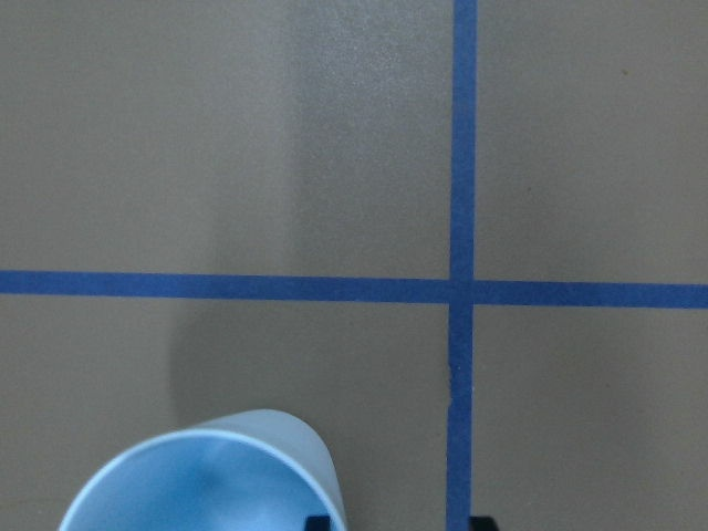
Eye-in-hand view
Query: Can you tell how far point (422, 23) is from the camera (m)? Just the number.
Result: 0.217
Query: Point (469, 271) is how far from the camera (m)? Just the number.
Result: 0.211
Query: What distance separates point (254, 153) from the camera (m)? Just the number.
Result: 0.215
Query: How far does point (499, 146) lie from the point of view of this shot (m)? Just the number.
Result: 0.213
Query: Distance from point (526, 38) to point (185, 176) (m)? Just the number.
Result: 0.155
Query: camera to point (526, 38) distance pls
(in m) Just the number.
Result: 0.216
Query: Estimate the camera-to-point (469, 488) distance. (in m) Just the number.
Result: 0.206
